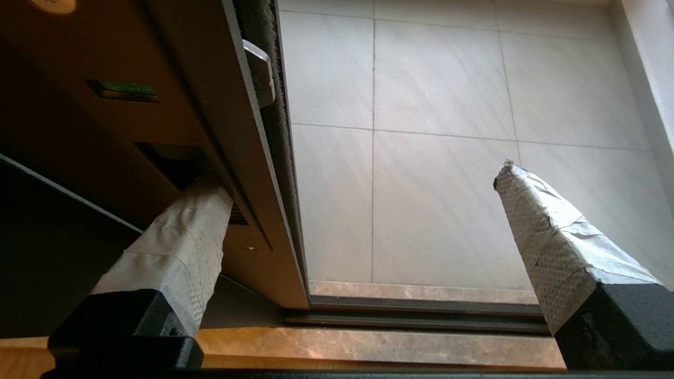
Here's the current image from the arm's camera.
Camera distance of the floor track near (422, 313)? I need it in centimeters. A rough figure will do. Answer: ~112cm
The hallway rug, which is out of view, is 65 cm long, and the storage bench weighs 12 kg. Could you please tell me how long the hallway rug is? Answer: The hallway rug is 65 cm long.
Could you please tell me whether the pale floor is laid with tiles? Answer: Yes, it is tiled.
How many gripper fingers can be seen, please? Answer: There are two gripper fingers in view.
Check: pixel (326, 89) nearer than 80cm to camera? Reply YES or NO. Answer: NO
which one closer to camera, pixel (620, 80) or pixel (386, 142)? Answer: pixel (386, 142)
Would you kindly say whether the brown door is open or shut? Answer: The brown door is open.
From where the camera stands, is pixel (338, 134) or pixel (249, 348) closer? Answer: pixel (249, 348)
